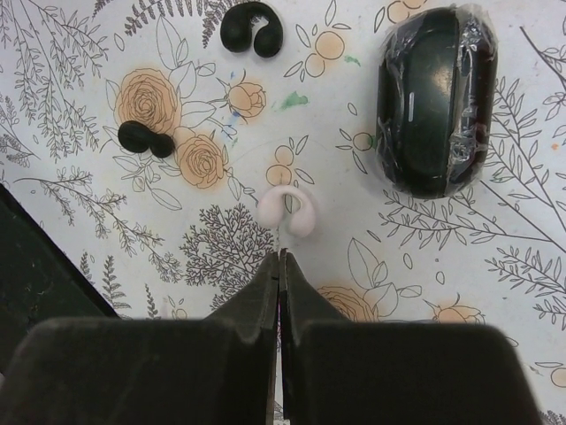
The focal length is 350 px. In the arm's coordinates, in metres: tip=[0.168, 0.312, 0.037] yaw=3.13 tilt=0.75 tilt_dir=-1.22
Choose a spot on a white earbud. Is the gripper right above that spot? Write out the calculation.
White earbud: pixel (271, 205)
Where the gripper would land: (295, 246)
Gap right in the image ≈ -0.010 m
Gap up in the image ≈ 0.020 m
Image right, in the arm's axes = (cos(yaw), sin(yaw)) = (cos(3.13), sin(3.13)) = (-1.000, 0.012)
Image up, in the arm's axes = (-sin(yaw), cos(yaw)) = (-0.012, -1.000)
Move = gap right * image right + gap up * image up = -0.010 * (-1.000, 0.012) + 0.020 * (-0.012, -1.000) = (0.010, -0.020) m
Target = tip + move = (0.168, 0.312) + (0.010, -0.020) = (0.178, 0.292) m
Distance to move = sqrt(0.010^2 + (-0.020)^2) = 0.022 m
Lined up (within 0.02 m)? 0.022 >= 0.02, so no
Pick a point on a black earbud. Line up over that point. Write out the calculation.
Black earbud: pixel (236, 22)
Where the gripper would land: (295, 246)
Gap right in the image ≈ -0.022 m
Gap up in the image ≈ 0.100 m
Image right, in the arm's axes = (cos(yaw), sin(yaw)) = (cos(3.13), sin(3.13)) = (-1.000, 0.012)
Image up, in the arm's axes = (-sin(yaw), cos(yaw)) = (-0.012, -1.000)
Move = gap right * image right + gap up * image up = -0.022 * (-1.000, 0.012) + 0.100 * (-0.012, -1.000) = (0.021, -0.100) m
Target = tip + move = (0.168, 0.312) + (0.021, -0.100) = (0.189, 0.212) m
Distance to move = sqrt(0.021^2 + (-0.100)^2) = 0.102 m
Lined up already (within 0.02 m)? 0.102 >= 0.02, so no
